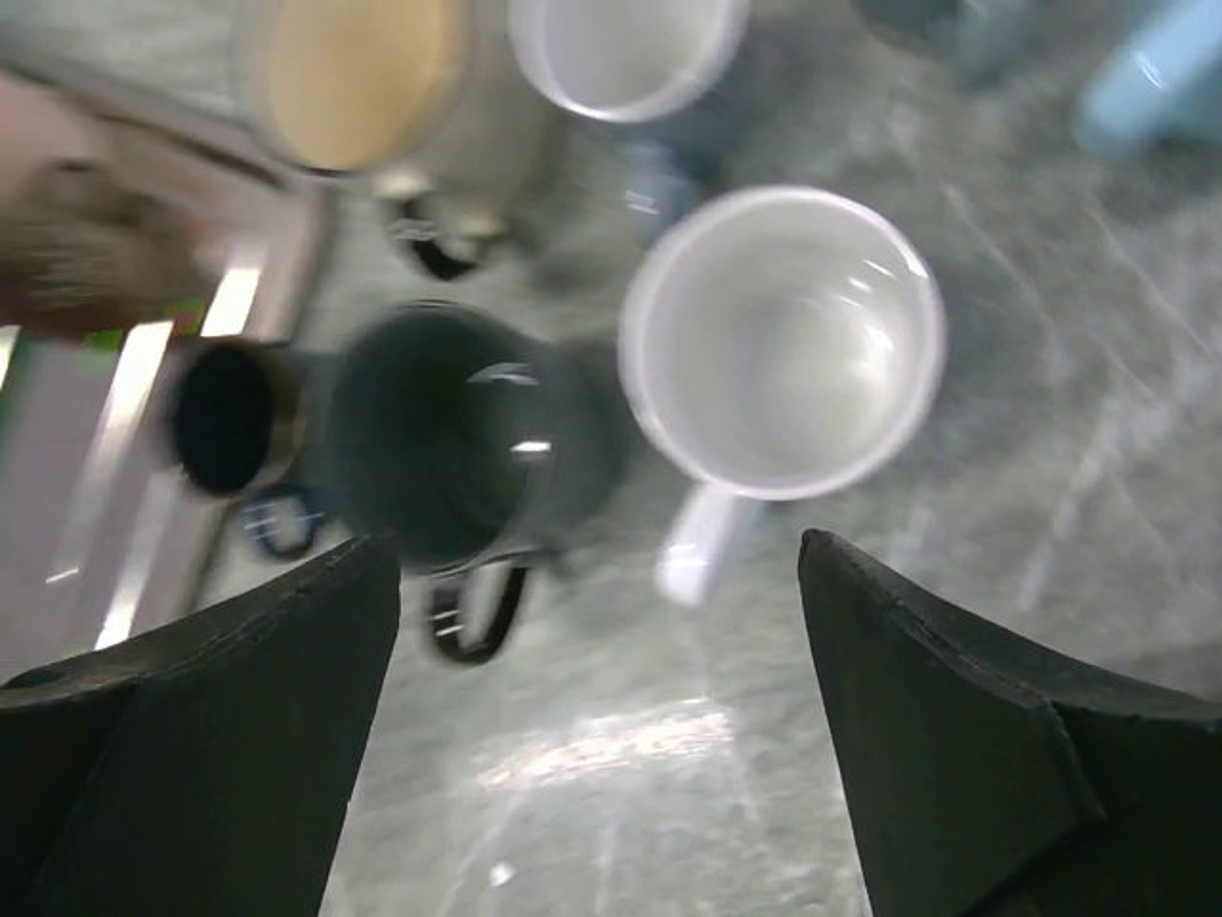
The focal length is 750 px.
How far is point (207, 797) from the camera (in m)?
0.082
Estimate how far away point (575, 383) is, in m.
0.280
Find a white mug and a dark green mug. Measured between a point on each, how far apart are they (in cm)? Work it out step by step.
White mug: at (783, 339), depth ≈ 29.8 cm
Dark green mug: at (449, 442), depth ≈ 32.8 cm
Difference in the image plane ≈ 14.5 cm
Depth difference = 32.8 - 29.8 = 3.0 cm
Total distance = √(difference in the image plane² + depth difference²) = √(14.5² + 3.0²) = 14.8 cm
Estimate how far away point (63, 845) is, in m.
0.064
